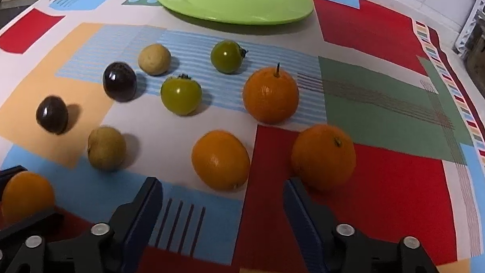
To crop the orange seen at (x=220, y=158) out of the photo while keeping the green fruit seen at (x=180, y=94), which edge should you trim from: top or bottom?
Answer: bottom
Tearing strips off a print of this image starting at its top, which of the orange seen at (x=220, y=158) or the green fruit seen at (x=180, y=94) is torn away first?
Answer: the green fruit
